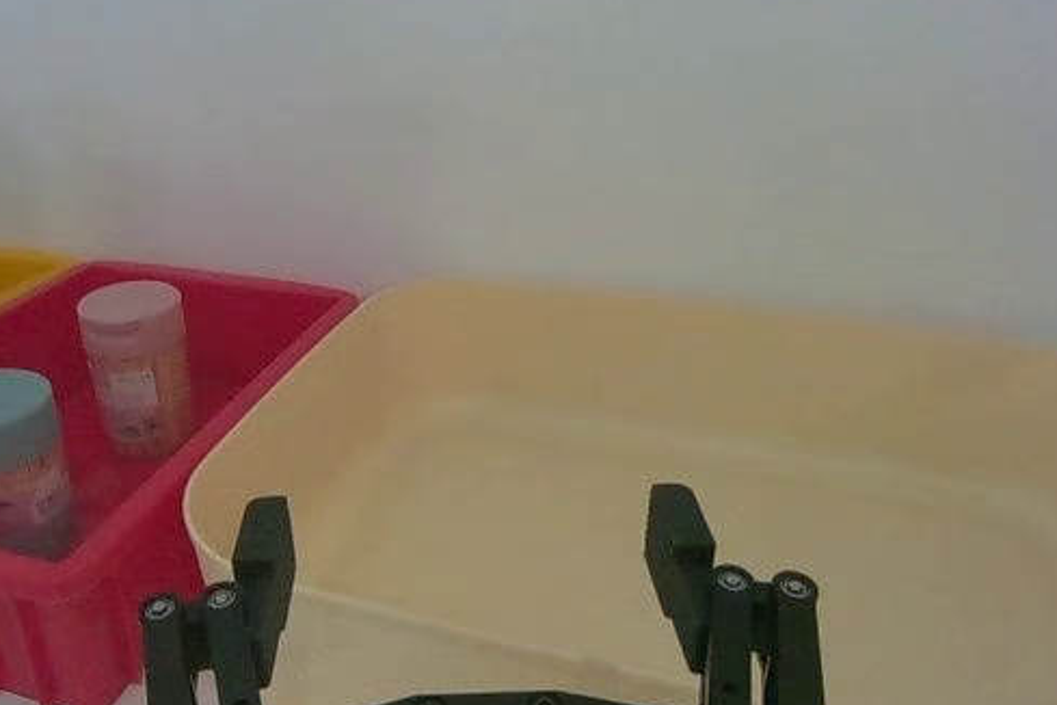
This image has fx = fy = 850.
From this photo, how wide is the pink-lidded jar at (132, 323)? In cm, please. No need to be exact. ~4 centimeters
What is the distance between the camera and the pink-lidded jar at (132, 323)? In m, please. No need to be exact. ~0.40 meters
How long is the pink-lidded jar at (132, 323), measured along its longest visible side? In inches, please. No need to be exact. ~3 inches
